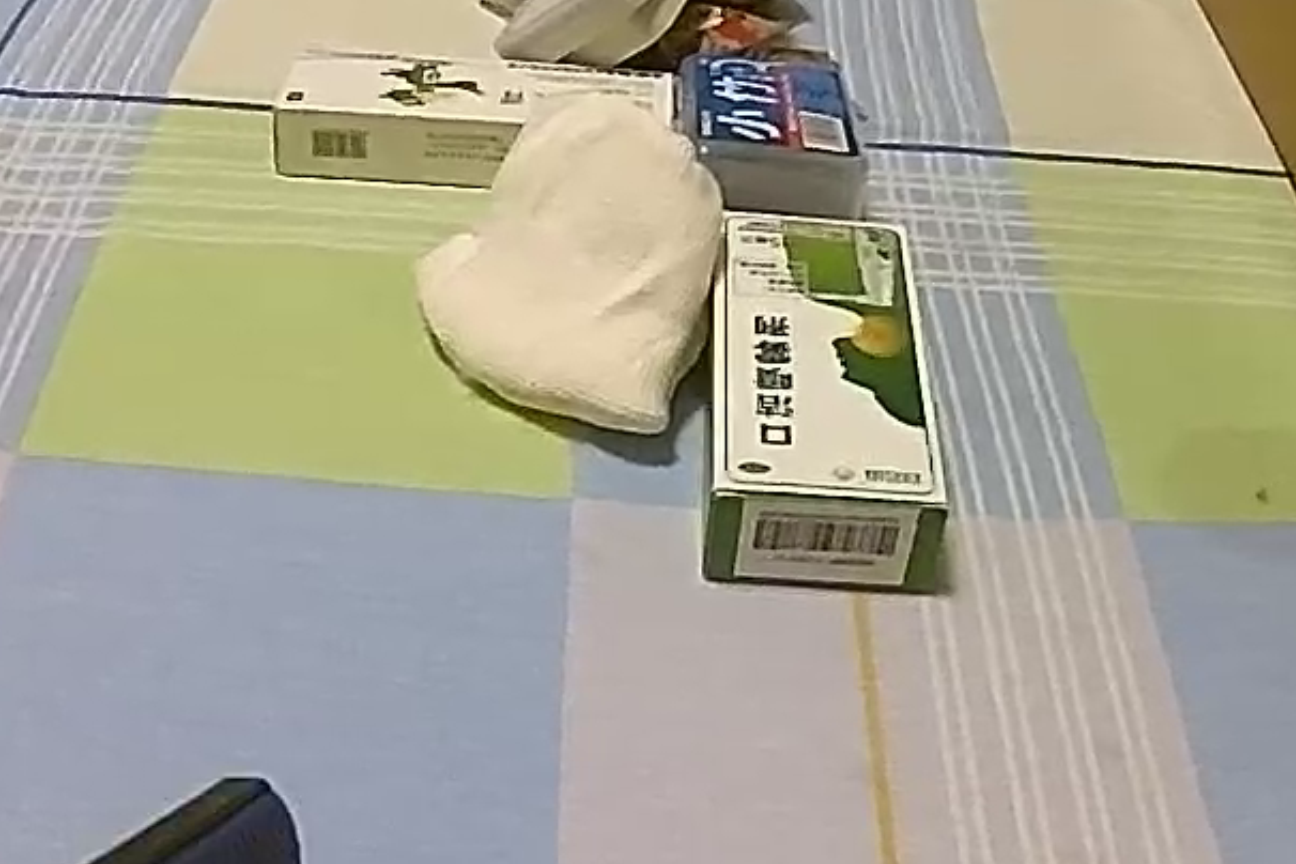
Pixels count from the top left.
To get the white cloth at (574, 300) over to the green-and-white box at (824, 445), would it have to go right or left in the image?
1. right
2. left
1. right
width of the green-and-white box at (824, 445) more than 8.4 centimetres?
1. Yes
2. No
2. No
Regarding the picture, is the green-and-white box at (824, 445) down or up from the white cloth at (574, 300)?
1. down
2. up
1. down
